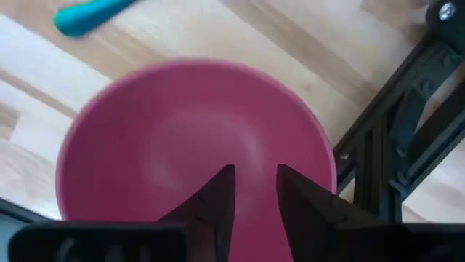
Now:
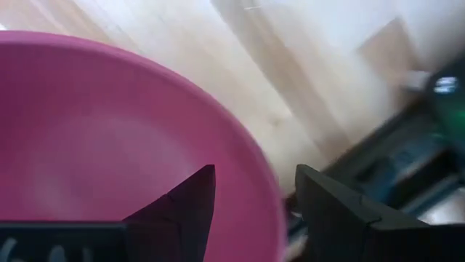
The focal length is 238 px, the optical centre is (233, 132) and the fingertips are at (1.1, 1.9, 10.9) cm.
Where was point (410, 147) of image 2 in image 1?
[430, 74]
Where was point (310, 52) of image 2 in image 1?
[319, 23]
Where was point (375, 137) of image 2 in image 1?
[398, 76]
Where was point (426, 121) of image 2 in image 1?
[440, 48]
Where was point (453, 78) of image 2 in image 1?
[448, 4]
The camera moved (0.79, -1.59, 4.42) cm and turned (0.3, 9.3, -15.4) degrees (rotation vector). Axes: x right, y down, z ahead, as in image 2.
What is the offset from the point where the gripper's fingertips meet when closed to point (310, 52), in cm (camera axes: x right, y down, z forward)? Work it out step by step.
In image 1: (319, 23)
Lens distortion: small
With the camera's turn undone = (319, 23) rotated by (-0.3, -9.3, 15.4) degrees = (302, 50)
Disparity in x = 302 - 310 = -8 px, too small to triangulate
Depth by eye ≈ 15.4 cm
Right of the camera = (x - centre x) * depth / focal length = (310 - 233) * 15.4 / 238 = 5.0 cm
Down from the camera = (y - centre y) * depth / focal length = (52 - 132) * 15.4 / 238 = -5.2 cm
From the fingertips = (right, down, depth) - fingertips = (5.0, -5.2, 15.4) - (1.1, 1.9, 10.9) = (3.9, -7.1, 4.5) cm
Would the fingertips close on that exact spot? no
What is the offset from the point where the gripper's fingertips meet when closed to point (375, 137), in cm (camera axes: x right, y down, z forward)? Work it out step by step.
In image 1: (398, 76)
Lens distortion: small
With the camera's turn undone = (398, 76) rotated by (-0.3, -9.3, 15.4) degrees = (354, 119)
Disparity in x = 354 - 375 = -21 px
Pixels from centre = 354 - 233 = 121 px
Depth = (focal length * move right - pixels from centre * move ahead) / disparity = (238 * 0.79 - 121 * 4.42) / (-21) = (188.02 - 534.82) / (-21) = -346.8 / (-21) = 16.5 cm
Right of the camera ≈ 10.0 cm
Down from the camera ≈ 0.3 cm
From the fingertips = (right, down, depth) - fingertips = (10.0, 0.3, 16.5) - (1.1, 1.9, 10.9) = (8.9, -1.6, 5.6) cm
Would the fingertips close on that exact spot? no
